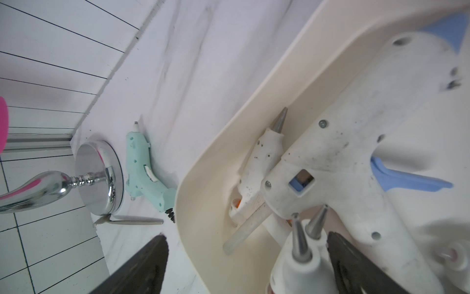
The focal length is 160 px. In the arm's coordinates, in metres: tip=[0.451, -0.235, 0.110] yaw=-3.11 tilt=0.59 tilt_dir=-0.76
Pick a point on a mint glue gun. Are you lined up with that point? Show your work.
Mint glue gun: at (144, 184)
Going straight down, the gripper lands at: (265, 209)
Offset right in the picture ≈ -0.199 m
Offset up in the picture ≈ -0.011 m (as if seen from straight overhead; perspective puts the point's pixel above the landing spot)
Picture right, in the arm's axes = (cos(yaw), sin(yaw)) = (cos(-3.11), sin(-3.11)) = (-1.000, -0.032)
Picture up, in the arm's axes = (-sin(yaw), cos(yaw)) = (0.032, -1.000)
Move = offset right * picture right + offset up * picture up = -0.199 * (-1.000, -0.032) + (-0.011) * (0.032, -1.000) = (0.199, 0.017) m
Goal = tip + move = (0.451, -0.235) + (0.199, 0.017) = (0.650, -0.218) m
Length of the move = sqrt(0.199^2 + 0.017^2) = 0.200 m
Lined up (within 0.02 m)? 0.200 >= 0.02, so no
